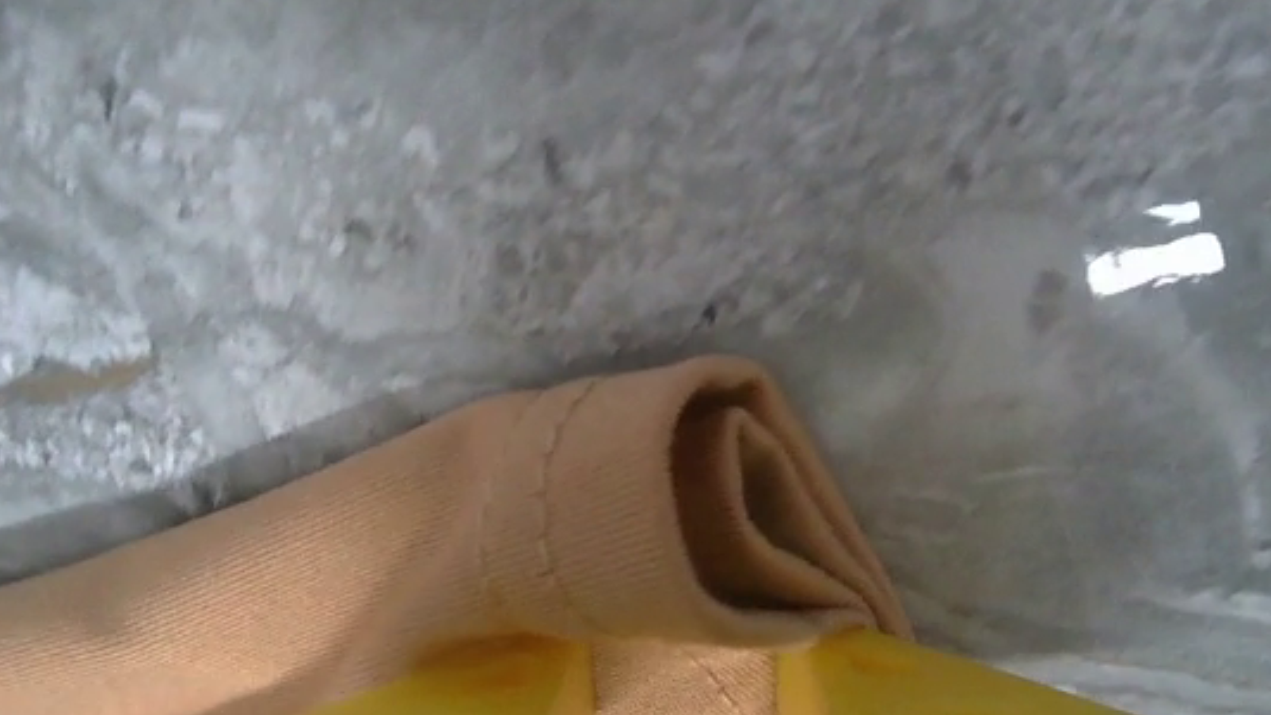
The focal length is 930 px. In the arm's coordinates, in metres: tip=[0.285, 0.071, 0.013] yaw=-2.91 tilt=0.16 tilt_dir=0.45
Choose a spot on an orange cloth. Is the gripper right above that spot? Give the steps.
Orange cloth: pixel (654, 514)
Where the gripper would land: (690, 663)
Error right in the image ≈ -0.001 m
Error up in the image ≈ 0.027 m
Image right, in the arm's axes = (cos(yaw), sin(yaw)) = (cos(-2.91), sin(-2.91)) = (-0.973, -0.230)
Image up, in the arm's axes = (-sin(yaw), cos(yaw)) = (0.230, -0.973)
Move = error right * image right + error up * image up = -0.001 * (-0.973, -0.230) + 0.027 * (0.230, -0.973) = (0.007, -0.026) m
Goal = tip + move = (0.285, 0.071) + (0.007, -0.026) = (0.292, 0.045) m
Distance to move = sqrt(0.007^2 + (-0.026)^2) = 0.027 m
Lined up (within 0.02 m)? 0.027 >= 0.02, so no
